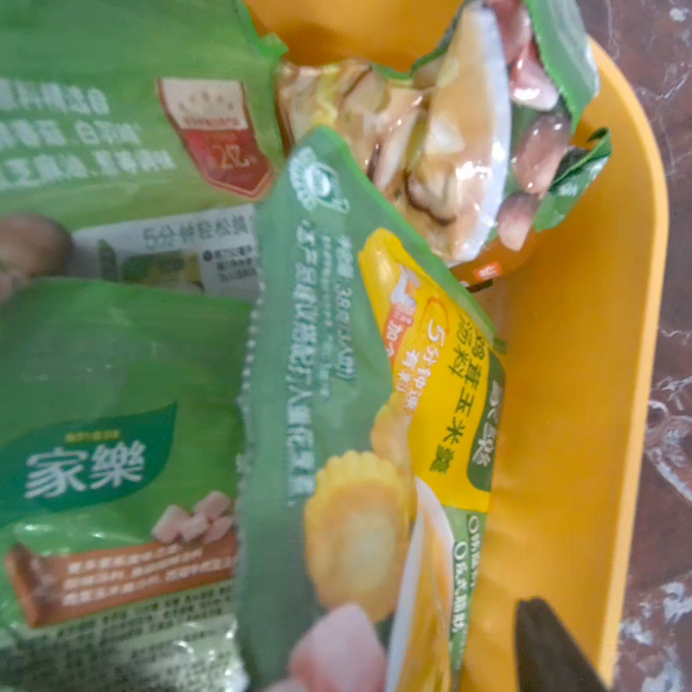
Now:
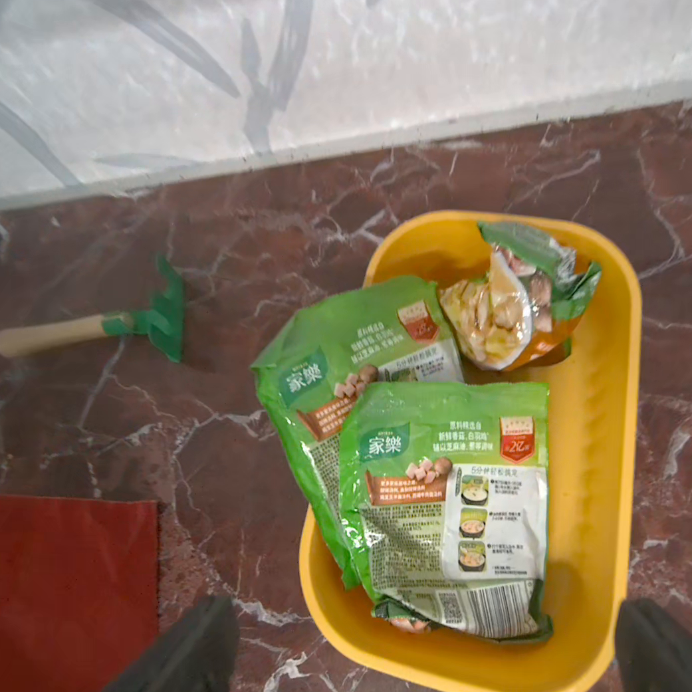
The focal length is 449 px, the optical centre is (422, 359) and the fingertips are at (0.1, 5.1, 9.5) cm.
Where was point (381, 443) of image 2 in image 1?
[75, 466]
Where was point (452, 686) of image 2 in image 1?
out of view
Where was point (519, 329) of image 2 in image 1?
[466, 226]
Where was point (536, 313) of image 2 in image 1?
[514, 204]
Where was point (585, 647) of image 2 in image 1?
out of view
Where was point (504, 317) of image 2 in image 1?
[440, 188]
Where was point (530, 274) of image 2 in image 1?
[541, 108]
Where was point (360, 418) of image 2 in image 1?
out of view
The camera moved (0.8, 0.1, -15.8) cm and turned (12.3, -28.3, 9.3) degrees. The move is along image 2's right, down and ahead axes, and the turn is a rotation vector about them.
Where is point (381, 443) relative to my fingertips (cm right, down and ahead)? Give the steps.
In image 1: (75, 466)
Lens distortion: small
Corrected for the turn = (75, 466) rotated by (-12.3, 28.3, -9.3) degrees = (359, 575)
Parallax in y = 575 - 443 = 132 px
Pixels from centre = 575 - 359 = 216 px
Depth = (focal length * move down - pixels from centre * move ahead) / parallax = (449 * 0.1 - 216 * (-15.8)) / 132 = (44.9 - (-3412.8)) / 132 = 3457.7 / 132 = 26.2 cm
Right of the camera ≈ -2.4 cm
Down from the camera ≈ 4.6 cm
Offset = (right, down, depth) - fingertips = (-2.4, 4.6, 26.2) - (0.1, 5.1, 9.5) = (-2.5, -0.5, 16.7) cm
Between the fingers? no
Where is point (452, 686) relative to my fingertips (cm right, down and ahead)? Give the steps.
In image 1: out of view, so can't triangulate
Depth ≈ 21.2 cm
Right of the camera ≈ 1.4 cm
Down from the camera ≈ 14.4 cm
Offset = (right, down, depth) - fingertips = (1.4, 14.4, 21.2) - (0.1, 5.1, 9.5) = (1.3, 9.3, 11.7) cm
Between the fingers? no
